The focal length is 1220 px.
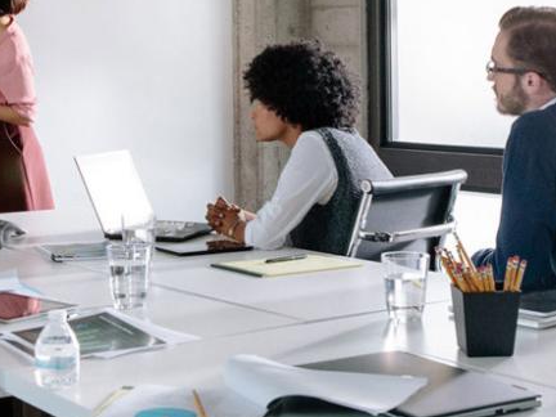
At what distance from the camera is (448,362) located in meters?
1.89

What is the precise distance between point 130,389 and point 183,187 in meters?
4.45

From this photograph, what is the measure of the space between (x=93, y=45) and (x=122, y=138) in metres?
0.48

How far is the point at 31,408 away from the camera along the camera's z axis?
2229mm

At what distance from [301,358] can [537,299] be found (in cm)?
56

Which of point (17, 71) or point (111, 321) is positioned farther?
point (17, 71)

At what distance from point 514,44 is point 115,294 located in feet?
3.75

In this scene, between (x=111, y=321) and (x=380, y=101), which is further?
(x=380, y=101)

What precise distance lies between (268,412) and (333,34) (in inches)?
185

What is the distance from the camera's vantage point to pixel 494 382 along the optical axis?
1.69m

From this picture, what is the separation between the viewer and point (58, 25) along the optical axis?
5.62 metres

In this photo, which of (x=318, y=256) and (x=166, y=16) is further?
(x=166, y=16)

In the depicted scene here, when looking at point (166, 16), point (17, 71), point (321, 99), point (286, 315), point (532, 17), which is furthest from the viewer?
point (166, 16)

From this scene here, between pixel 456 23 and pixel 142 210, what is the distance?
2.67 metres

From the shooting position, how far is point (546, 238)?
2599 mm

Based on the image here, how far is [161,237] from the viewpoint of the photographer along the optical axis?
3.34m

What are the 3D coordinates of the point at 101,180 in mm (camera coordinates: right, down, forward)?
(-491, -77, 3391)

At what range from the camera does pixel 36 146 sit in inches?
190

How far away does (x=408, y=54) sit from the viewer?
599 centimetres

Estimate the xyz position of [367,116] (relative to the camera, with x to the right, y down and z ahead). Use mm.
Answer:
(451, -464, 6151)

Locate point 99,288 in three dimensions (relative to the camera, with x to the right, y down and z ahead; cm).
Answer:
(-38, 17, 263)

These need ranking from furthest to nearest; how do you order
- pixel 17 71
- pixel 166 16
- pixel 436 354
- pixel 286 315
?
pixel 166 16 > pixel 17 71 > pixel 286 315 > pixel 436 354

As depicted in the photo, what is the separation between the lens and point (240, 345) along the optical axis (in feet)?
6.69
